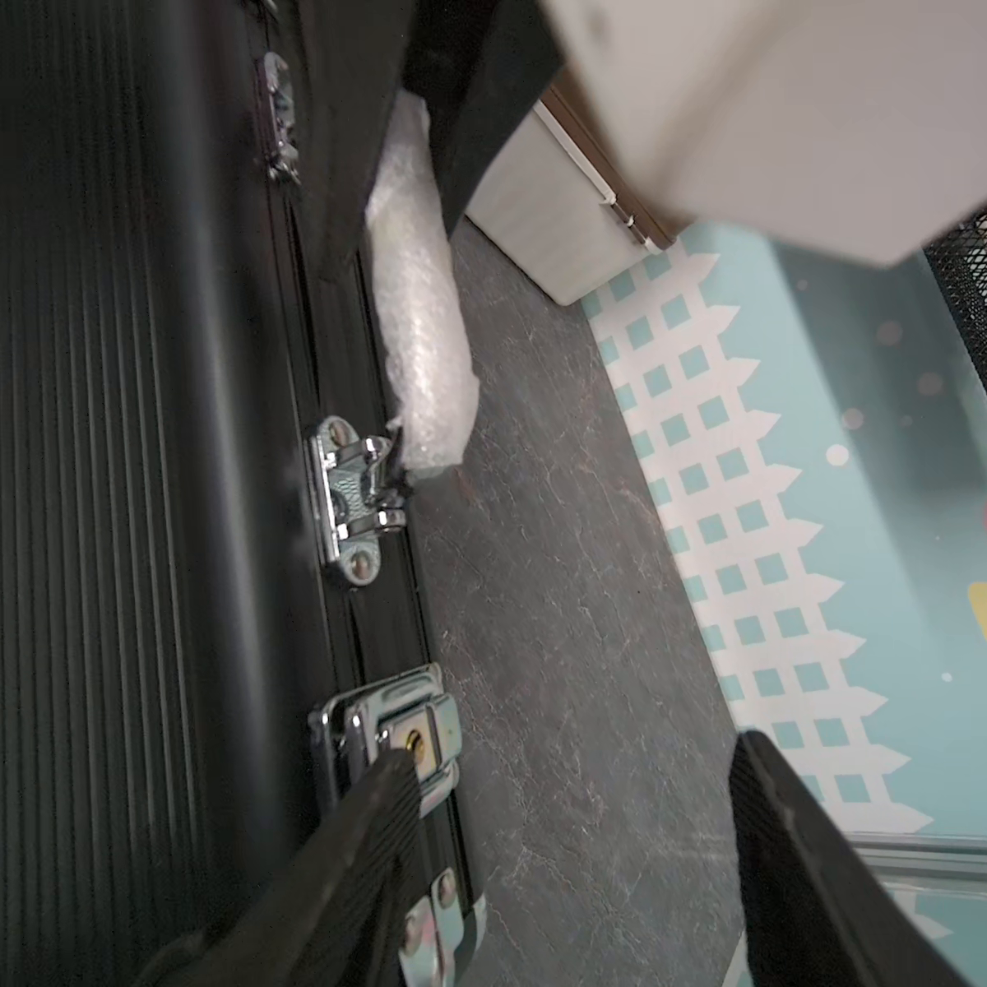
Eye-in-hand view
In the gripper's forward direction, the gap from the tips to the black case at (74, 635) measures 0.6 inches.
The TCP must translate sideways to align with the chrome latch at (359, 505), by 1.8 inches to the left.
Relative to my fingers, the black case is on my left.
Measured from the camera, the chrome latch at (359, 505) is 4.7 inches away.
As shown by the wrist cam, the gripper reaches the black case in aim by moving up.
